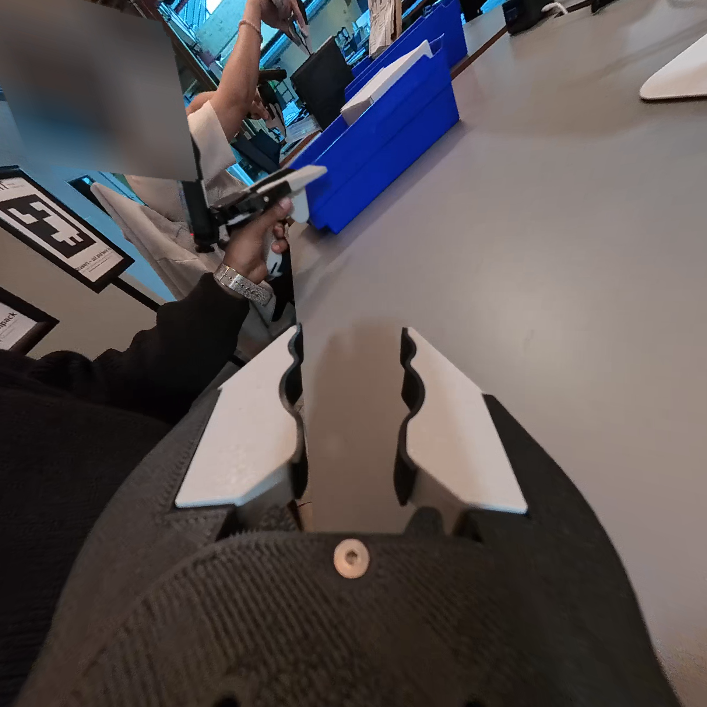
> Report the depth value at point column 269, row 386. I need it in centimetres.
9.3 centimetres.
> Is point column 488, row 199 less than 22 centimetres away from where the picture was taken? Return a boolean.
False
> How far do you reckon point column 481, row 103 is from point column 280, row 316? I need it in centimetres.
108.5 centimetres.
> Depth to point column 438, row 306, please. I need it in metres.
0.249 metres.
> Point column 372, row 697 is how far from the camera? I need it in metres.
0.037 metres.
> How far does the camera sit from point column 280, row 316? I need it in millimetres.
1375 millimetres.
